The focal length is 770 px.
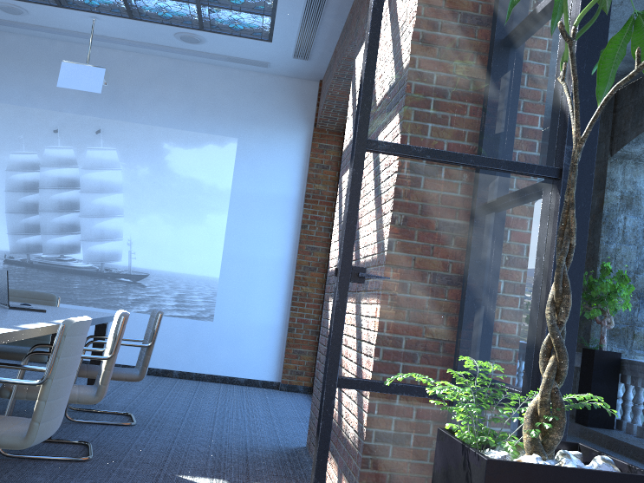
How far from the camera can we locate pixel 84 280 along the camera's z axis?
9.54m

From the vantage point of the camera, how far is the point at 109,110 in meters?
9.72

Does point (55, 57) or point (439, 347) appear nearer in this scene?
point (439, 347)

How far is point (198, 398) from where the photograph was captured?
26.3 ft

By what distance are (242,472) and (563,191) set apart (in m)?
3.03

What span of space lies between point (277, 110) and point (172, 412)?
4.51m

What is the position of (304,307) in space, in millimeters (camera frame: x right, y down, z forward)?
(-218, 835, 9712)

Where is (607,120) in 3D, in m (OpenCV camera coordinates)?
(3.56, -1.50, 9.56)

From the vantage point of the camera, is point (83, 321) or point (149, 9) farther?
point (149, 9)

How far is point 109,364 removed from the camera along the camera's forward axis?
471 centimetres

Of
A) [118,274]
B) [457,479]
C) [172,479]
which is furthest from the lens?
[118,274]

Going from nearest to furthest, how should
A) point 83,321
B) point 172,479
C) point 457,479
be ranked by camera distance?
1. point 457,479
2. point 83,321
3. point 172,479

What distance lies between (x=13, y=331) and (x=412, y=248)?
2.07 m

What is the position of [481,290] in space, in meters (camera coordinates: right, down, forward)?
(0.57, 0.18, 2.72)

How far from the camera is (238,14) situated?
8.06m

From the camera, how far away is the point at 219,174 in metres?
9.82

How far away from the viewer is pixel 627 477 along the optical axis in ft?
4.36

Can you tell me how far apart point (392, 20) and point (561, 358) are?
5.39 feet

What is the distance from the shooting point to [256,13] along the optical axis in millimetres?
7947

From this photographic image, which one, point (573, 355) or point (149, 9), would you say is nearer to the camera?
point (573, 355)

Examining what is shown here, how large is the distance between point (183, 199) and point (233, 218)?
0.67 m

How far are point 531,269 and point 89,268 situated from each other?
7716 millimetres

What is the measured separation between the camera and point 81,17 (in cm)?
876
